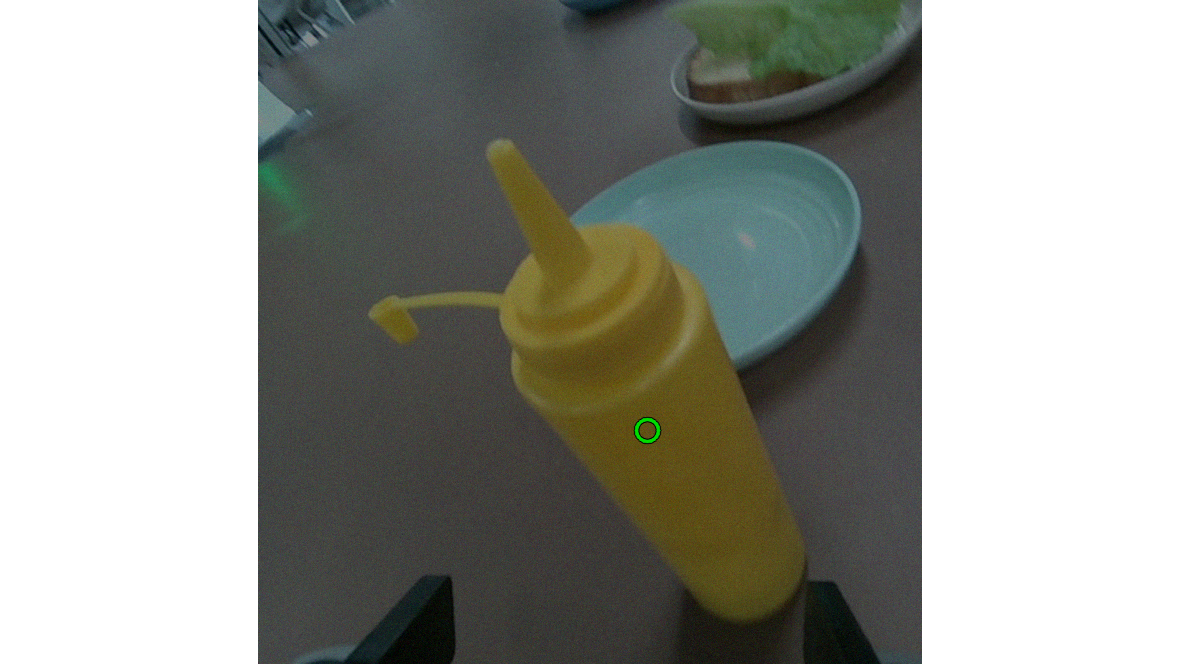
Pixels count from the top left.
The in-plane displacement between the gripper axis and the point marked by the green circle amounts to 5mm right and 52mm up.
